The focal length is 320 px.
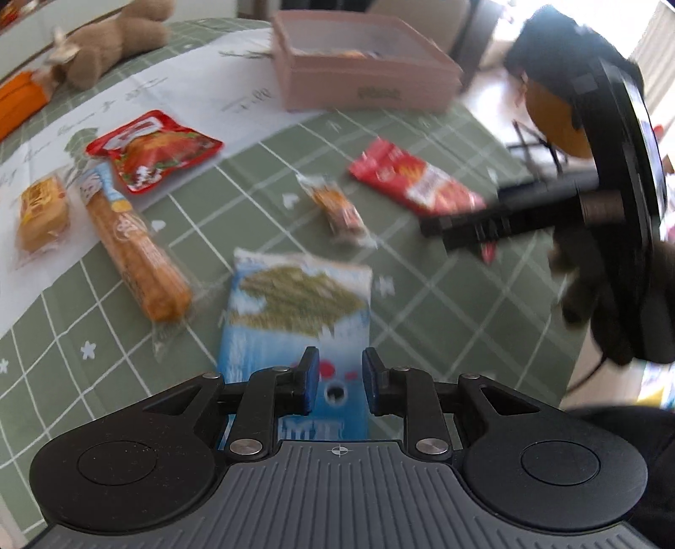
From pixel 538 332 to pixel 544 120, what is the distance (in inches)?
70.34

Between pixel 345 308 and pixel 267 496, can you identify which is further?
pixel 345 308

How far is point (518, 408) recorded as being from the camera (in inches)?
2.82

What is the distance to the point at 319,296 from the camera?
0.19 m

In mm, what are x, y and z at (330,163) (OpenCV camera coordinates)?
(-5, -102, 266)

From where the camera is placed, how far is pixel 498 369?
0.20 m

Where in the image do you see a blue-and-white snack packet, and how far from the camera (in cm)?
(295, 304), 18.3 cm

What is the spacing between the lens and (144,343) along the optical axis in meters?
0.17

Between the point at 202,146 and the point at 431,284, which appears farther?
the point at 202,146

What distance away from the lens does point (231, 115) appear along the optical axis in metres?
0.28

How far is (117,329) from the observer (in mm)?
174

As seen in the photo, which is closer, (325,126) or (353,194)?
(353,194)

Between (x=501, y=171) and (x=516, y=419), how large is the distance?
0.32 metres

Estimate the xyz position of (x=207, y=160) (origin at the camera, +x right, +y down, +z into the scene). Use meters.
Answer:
(-0.116, -0.106, 0.251)

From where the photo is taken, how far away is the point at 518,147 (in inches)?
65.75

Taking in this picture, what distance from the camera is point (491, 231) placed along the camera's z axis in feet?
0.52

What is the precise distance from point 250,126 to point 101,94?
0.28 m

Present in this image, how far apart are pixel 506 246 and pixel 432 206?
7.9cm
